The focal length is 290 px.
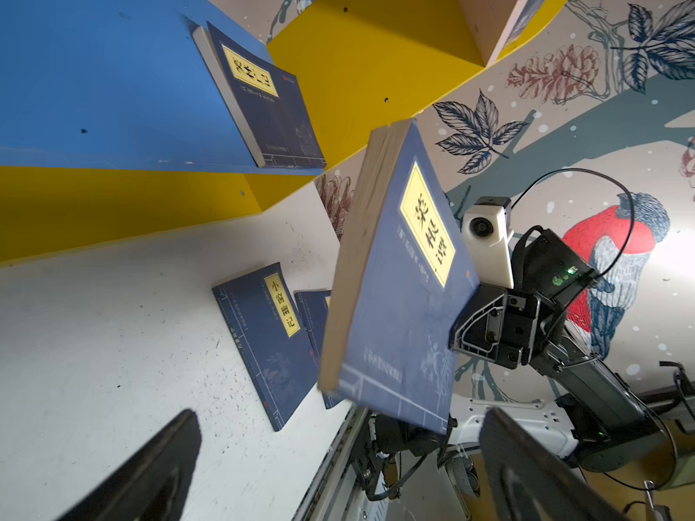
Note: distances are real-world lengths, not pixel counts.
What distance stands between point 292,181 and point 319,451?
38.5 centimetres

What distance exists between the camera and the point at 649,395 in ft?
2.19

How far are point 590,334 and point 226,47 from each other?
2.853ft

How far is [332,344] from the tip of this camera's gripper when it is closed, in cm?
2.5

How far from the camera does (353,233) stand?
0.424 ft

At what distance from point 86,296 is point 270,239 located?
0.29 metres

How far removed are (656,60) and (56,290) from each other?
0.99 meters

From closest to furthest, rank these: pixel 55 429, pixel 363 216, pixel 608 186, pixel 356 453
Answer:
pixel 363 216
pixel 55 429
pixel 356 453
pixel 608 186

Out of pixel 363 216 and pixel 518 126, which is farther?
pixel 518 126

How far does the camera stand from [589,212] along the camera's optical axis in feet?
2.15

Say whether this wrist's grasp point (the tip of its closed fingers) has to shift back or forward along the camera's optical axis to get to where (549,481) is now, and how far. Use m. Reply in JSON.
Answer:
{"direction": "back", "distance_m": 0.027}

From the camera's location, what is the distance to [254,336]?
38.2 centimetres

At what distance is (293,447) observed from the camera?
38.4cm

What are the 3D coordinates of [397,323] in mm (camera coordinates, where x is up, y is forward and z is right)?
(-29, 149, 25)

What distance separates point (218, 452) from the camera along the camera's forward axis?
0.29 metres

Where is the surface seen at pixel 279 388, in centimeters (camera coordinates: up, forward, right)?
(-15.8, 38.8, -9.0)

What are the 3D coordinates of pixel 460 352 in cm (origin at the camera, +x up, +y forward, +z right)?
(-7.2, 25.1, 9.4)

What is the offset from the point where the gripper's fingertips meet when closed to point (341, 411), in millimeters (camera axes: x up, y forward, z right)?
(-193, 415, -8)

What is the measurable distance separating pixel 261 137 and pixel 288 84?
0.15m

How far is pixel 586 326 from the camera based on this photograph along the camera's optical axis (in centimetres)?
69.4

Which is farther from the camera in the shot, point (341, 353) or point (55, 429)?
point (55, 429)

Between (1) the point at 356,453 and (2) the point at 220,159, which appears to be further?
(1) the point at 356,453

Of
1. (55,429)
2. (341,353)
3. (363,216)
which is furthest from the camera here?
(55,429)

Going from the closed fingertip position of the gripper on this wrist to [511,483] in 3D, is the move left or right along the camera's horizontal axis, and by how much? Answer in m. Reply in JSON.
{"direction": "right", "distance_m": 0.048}

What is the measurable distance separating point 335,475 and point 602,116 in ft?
2.68

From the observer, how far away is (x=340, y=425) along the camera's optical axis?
492 mm

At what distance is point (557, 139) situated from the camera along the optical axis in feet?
2.15
